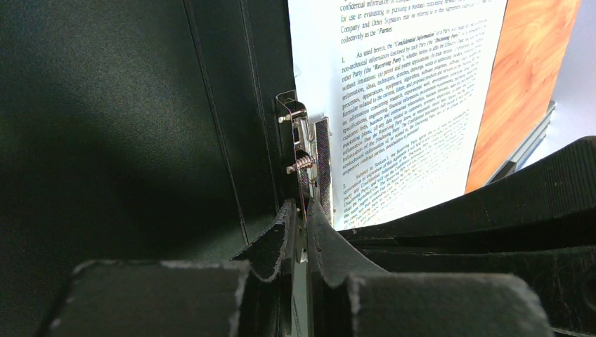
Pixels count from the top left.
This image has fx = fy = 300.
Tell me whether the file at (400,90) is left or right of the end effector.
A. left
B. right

B. right

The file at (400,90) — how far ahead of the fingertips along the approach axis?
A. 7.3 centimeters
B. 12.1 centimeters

A. 7.3 centimeters

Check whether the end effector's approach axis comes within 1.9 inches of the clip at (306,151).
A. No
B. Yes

B. Yes

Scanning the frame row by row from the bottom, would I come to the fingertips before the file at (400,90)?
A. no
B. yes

B. yes

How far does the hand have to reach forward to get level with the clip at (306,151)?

1.5 centimeters

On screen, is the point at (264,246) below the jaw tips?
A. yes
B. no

A. yes

